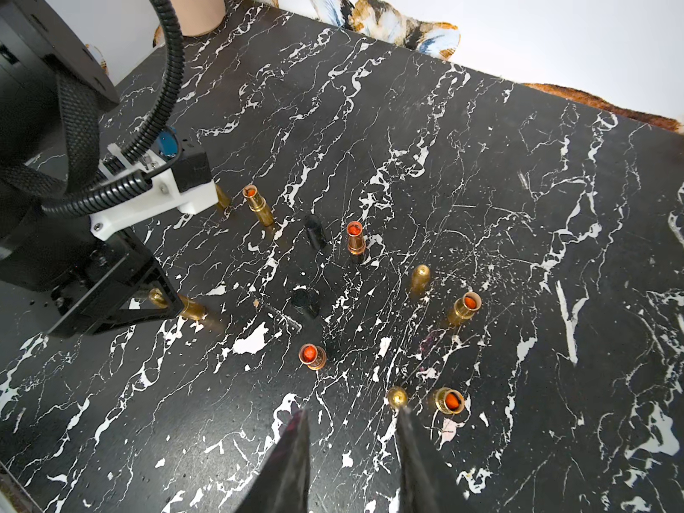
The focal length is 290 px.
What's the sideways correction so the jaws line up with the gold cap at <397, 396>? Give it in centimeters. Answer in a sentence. Centering the tool tip on the gold cap at <397, 396> calls for a sideways translation of 3.6 cm to the right.
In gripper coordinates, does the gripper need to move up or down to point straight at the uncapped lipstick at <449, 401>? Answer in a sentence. For pointing at the uncapped lipstick at <449, 401>, the required vertical shift in the tool frame is down.
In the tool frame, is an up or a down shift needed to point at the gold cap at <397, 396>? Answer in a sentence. In the gripper's frame, pointing straight at the gold cap at <397, 396> requires the gripper to move down.
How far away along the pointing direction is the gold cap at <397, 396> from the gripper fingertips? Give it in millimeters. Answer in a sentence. The forward distance from the fingertips along the approach axis to the gold cap at <397, 396> is 111 mm.
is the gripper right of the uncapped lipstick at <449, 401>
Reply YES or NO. NO
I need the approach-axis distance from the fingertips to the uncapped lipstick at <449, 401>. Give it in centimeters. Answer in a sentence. The uncapped lipstick at <449, 401> lies ahead of the gripper tips, along the gripper axis, by 9.6 cm.
